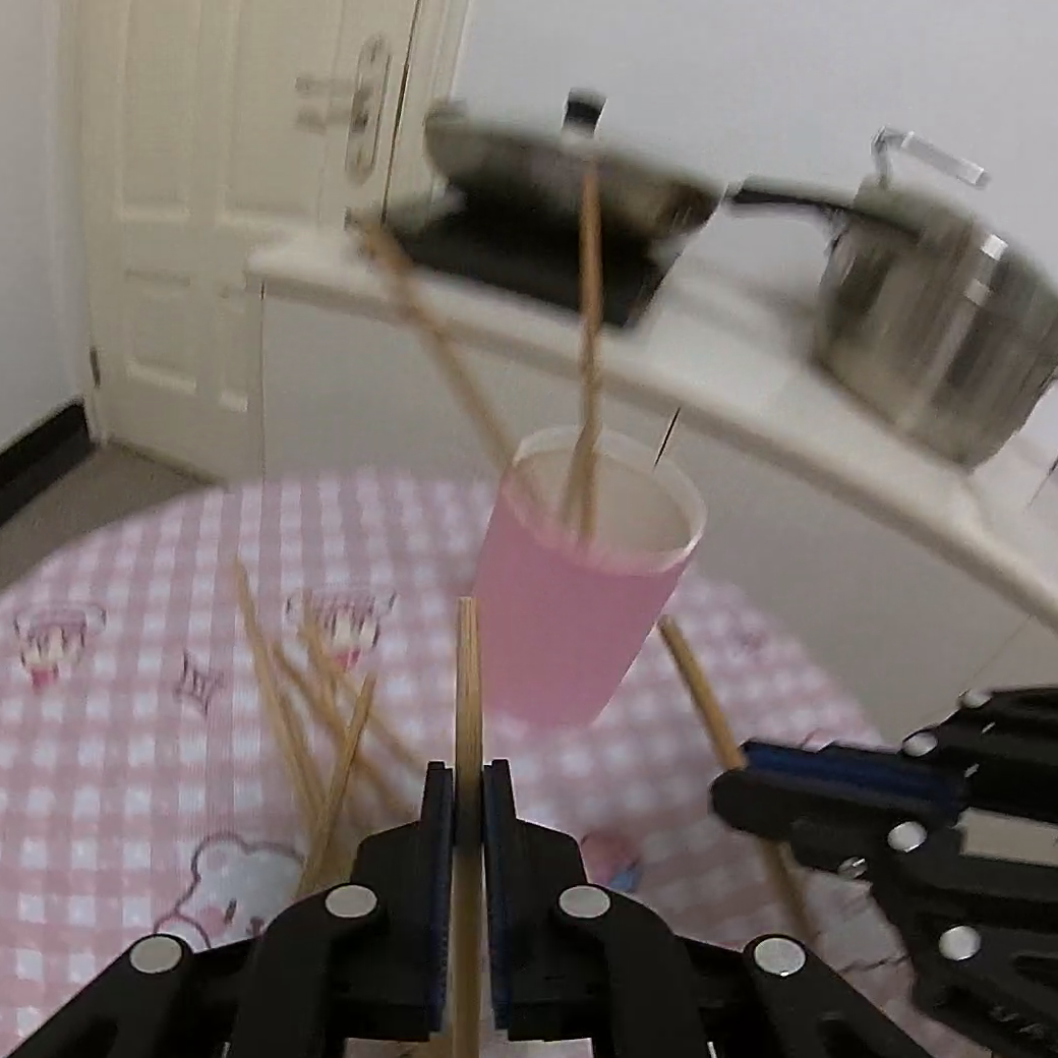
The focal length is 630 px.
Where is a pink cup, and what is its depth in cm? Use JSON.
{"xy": [567, 613], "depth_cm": 23.0}
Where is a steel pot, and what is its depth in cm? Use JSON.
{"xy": [946, 329], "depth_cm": 39.6}
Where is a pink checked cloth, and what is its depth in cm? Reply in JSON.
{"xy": [75, 783], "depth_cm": 22.5}
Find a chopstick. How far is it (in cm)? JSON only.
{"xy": [471, 737], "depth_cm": 12.9}
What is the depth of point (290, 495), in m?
0.366
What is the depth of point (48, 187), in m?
0.950
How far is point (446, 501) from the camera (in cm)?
38.7
